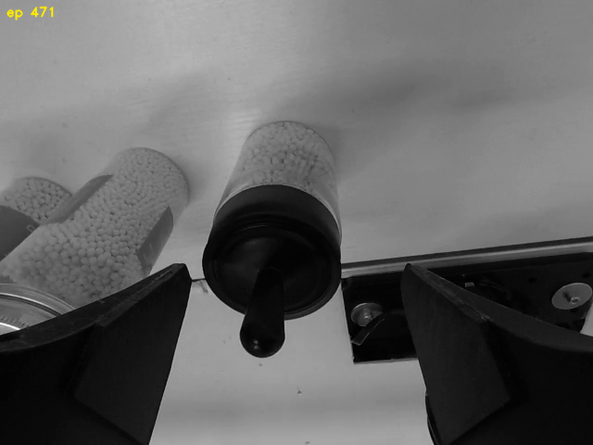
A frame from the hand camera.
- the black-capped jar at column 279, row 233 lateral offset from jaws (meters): 0.006 left
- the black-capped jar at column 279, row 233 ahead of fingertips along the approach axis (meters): 0.010
